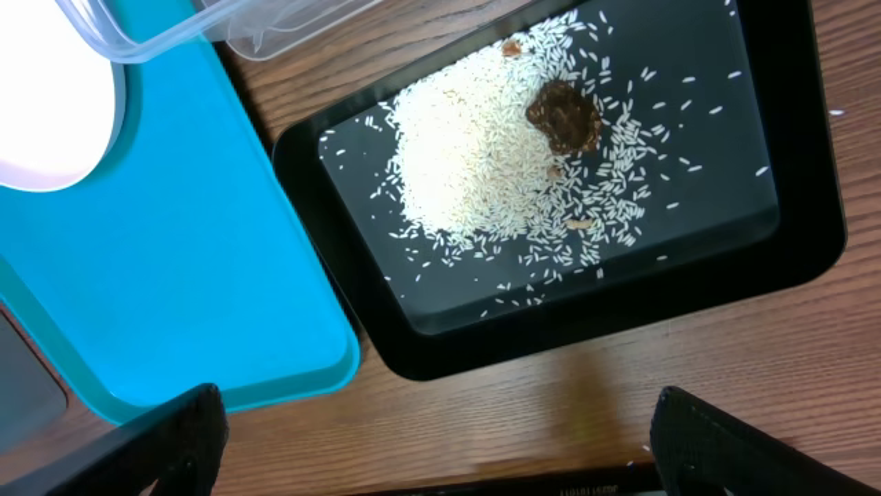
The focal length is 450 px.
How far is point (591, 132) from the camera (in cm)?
24.2
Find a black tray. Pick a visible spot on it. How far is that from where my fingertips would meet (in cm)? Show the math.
Where the fingertips would meet: pixel (435, 410), depth ≈ 9.5 cm
Black tray: pixel (748, 248), depth ≈ 26.9 cm
Ahead = object depth - fingertip depth = 26.9 - 9.5 = 17.4 cm
Right of the fingertips ≈ 18.9 cm
Down from the fingertips ≈ -3.3 cm
Straight-line distance = √(ahead² + right² + down²) = √(17.4² + 18.9² + (-3.3)²) = 25.9 cm
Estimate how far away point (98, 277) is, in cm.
37.2
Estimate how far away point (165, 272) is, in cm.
35.7
